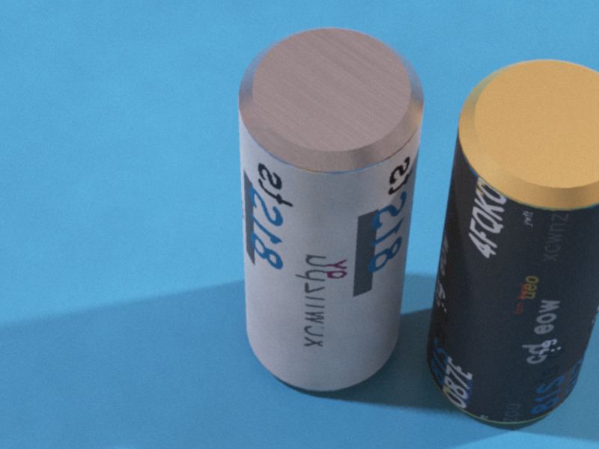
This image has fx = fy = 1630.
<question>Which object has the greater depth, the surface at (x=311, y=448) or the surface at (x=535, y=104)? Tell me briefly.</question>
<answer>The surface at (x=311, y=448) is further away.</answer>
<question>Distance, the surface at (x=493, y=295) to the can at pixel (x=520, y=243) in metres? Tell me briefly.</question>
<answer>0.031 m or so.</answer>
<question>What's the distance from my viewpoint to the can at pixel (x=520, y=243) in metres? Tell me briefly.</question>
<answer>Looks like 0.459 m.</answer>
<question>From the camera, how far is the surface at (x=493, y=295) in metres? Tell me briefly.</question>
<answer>Estimated at 0.485 m.</answer>
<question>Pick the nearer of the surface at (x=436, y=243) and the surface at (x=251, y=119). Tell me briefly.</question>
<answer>The surface at (x=251, y=119) is nearer.</answer>
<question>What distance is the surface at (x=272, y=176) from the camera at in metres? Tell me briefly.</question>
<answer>0.460 m or so.</answer>
